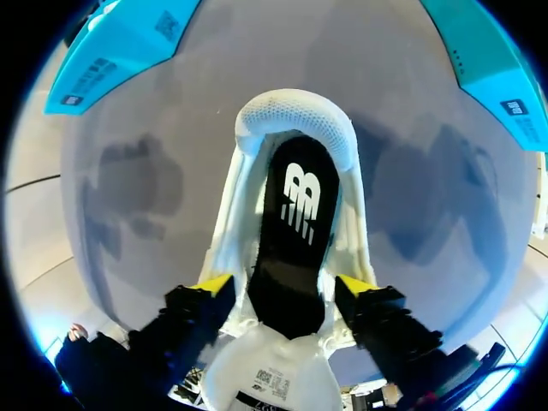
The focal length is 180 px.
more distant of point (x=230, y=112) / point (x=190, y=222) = Point (x=190, y=222).
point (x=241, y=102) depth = 15.5cm.
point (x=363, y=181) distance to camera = 16.5cm.
